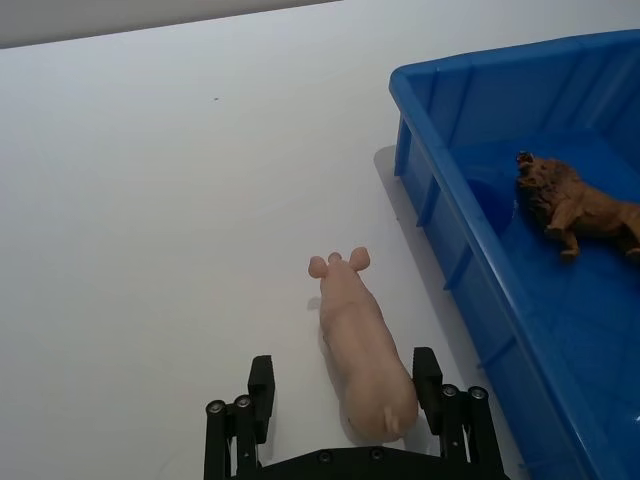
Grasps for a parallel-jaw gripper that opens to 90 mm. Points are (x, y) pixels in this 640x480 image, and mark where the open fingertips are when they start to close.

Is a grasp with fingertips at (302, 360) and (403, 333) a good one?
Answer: Yes

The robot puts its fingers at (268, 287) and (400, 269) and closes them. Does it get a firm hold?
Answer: Yes

